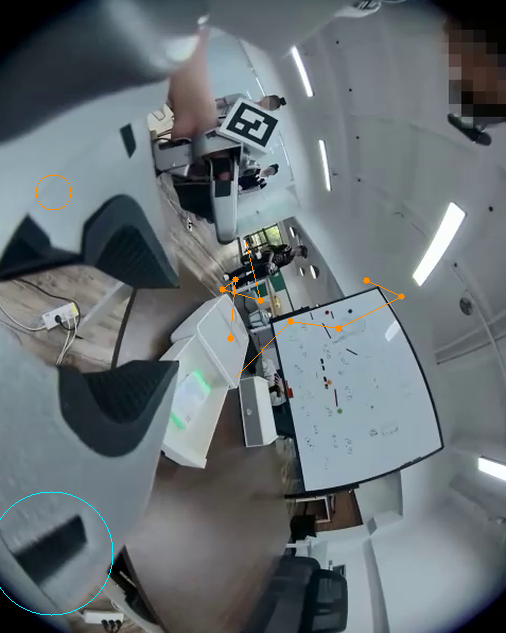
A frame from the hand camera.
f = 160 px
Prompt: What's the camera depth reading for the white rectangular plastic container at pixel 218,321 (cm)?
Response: 45.5cm

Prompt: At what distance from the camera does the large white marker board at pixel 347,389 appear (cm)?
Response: 77.8cm

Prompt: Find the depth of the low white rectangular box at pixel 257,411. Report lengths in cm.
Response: 52.0cm

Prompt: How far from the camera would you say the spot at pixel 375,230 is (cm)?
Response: 321.2cm

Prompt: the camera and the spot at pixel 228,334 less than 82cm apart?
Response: Yes

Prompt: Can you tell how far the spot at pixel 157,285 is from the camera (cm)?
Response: 9.3cm

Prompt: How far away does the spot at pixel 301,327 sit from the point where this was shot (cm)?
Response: 102.1cm

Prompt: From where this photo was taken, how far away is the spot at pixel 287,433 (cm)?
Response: 90.0cm

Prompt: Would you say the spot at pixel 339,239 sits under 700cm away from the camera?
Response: Yes

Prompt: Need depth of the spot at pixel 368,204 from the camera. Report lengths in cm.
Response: 297.5cm

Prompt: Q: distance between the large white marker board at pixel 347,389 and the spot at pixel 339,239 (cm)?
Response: 431.5cm

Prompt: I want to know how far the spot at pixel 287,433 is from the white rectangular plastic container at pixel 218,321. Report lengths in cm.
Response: 93.9cm

